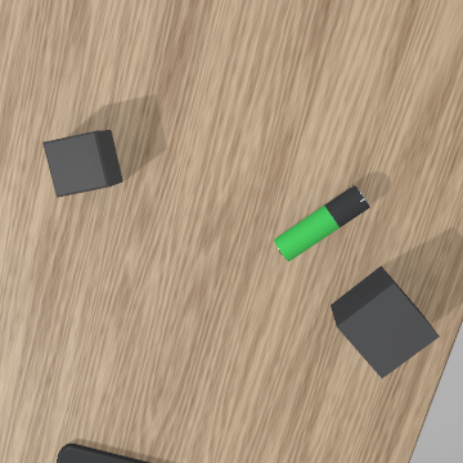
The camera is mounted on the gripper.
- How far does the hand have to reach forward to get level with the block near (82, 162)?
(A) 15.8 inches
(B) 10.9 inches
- B
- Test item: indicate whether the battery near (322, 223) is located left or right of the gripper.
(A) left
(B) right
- B
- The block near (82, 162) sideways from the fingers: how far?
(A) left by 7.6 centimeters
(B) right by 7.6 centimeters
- A
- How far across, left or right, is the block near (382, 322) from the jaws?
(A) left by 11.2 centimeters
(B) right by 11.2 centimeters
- B
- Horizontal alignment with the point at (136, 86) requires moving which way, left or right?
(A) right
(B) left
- B
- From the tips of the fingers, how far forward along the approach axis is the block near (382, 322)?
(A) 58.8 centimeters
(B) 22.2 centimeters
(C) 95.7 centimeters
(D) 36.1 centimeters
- B
